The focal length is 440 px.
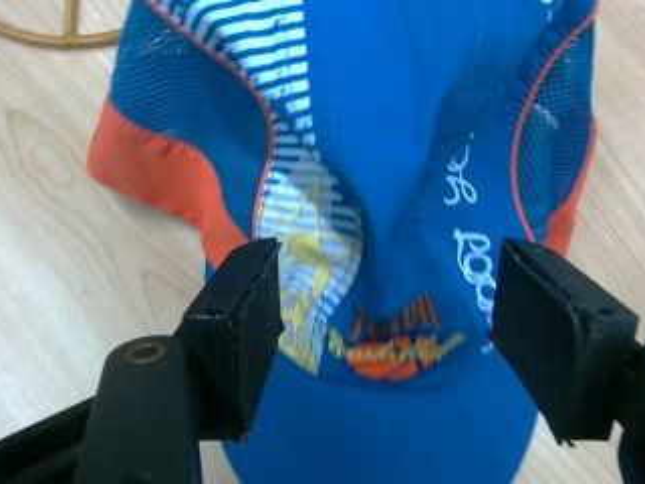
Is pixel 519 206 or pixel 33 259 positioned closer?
pixel 519 206

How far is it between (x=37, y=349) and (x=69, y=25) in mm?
151

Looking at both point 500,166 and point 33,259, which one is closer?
point 500,166

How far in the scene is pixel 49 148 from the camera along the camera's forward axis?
20.9 centimetres

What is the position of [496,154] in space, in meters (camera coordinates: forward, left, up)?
(0.147, -0.060, 0.030)

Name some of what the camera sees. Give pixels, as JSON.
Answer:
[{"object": "cap", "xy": [390, 122]}]

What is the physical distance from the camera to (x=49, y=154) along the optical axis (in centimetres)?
20.9

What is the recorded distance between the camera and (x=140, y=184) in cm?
18.1

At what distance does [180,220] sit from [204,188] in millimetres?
37

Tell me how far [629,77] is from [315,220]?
7.80 inches

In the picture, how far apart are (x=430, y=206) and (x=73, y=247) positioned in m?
0.161

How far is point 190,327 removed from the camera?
7.0cm

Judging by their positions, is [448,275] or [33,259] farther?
[33,259]

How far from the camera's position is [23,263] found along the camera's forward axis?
0.667ft

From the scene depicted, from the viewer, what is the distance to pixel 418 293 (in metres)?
0.132

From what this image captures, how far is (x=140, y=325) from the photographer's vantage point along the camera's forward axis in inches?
7.89

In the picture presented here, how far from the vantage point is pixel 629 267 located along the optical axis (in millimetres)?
206

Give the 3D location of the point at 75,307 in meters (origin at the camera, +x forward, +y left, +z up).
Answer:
(0.201, 0.109, -0.029)
